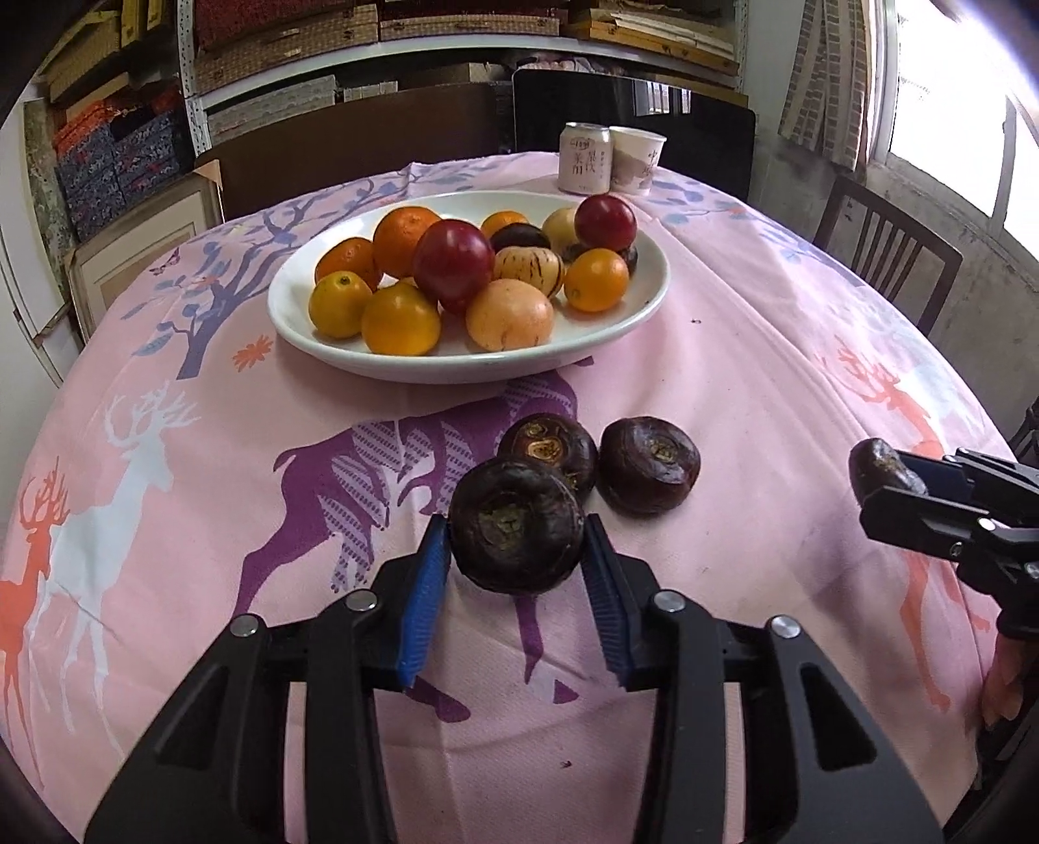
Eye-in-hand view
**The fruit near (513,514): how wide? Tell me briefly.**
Somewhere near 3.8 cm.

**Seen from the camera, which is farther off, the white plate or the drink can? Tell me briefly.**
The drink can is deeper.

